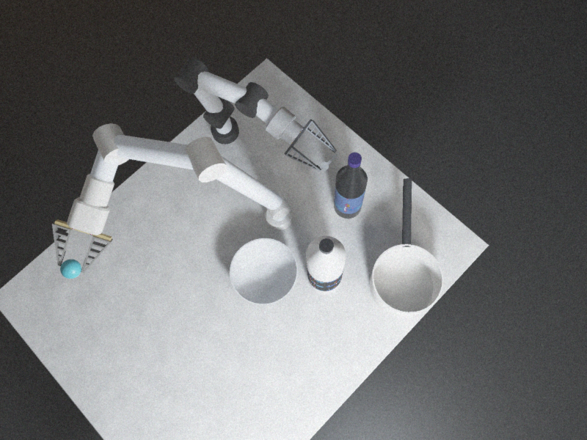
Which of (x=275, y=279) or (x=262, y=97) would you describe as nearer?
(x=262, y=97)

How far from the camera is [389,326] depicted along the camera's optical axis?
1333mm

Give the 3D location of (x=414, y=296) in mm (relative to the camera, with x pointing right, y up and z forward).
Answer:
(310, -196, 1350)

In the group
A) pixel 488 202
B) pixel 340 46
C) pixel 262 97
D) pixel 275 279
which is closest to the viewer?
pixel 262 97

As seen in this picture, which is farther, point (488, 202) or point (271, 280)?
point (488, 202)

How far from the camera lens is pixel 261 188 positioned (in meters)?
1.17

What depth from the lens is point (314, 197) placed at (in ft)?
4.76

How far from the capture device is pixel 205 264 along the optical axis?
140.5cm

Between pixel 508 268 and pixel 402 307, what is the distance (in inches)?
38.61

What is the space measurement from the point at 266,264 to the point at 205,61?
1.45 meters

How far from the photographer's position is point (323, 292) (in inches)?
52.70

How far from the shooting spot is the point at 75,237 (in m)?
1.45

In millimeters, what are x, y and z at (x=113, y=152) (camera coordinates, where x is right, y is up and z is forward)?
(-344, 129, 1008)

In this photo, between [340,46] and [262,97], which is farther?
[340,46]

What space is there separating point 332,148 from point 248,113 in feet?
0.74

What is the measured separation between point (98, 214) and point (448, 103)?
179.8cm

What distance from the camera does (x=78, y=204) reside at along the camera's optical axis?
1024 mm

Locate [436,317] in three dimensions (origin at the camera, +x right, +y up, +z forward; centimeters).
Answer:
(56.2, -38.3, 207.9)

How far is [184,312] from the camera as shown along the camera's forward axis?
53.83 inches

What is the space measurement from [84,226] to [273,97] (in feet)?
2.40

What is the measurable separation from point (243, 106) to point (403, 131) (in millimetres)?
1222

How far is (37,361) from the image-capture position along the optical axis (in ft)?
6.87

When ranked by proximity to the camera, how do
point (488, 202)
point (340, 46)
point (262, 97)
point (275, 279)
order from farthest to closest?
1. point (340, 46)
2. point (488, 202)
3. point (275, 279)
4. point (262, 97)
